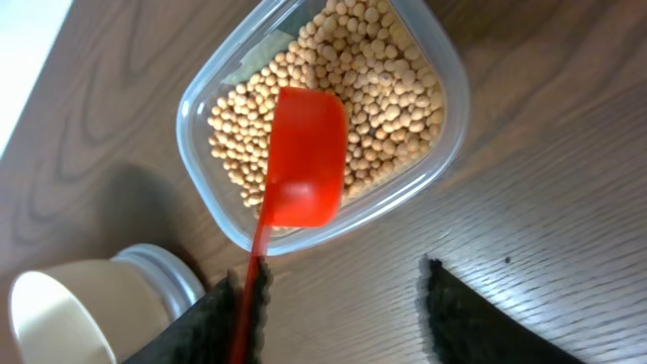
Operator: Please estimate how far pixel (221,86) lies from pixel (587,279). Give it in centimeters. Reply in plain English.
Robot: 24.0 cm or so.
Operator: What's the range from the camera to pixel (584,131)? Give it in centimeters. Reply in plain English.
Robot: Maybe 17.4 cm.
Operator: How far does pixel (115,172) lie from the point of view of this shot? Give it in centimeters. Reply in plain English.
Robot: 36.1 cm, roughly.
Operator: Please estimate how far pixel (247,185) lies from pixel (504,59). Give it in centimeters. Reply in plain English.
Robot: Roughly 17.0 cm in a straight line.
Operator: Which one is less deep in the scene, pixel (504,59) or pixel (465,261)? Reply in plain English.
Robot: Pixel (504,59) is in front.
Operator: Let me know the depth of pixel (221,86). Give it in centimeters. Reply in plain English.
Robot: Maybe 19.5 cm.
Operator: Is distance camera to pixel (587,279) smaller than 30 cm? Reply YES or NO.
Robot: YES
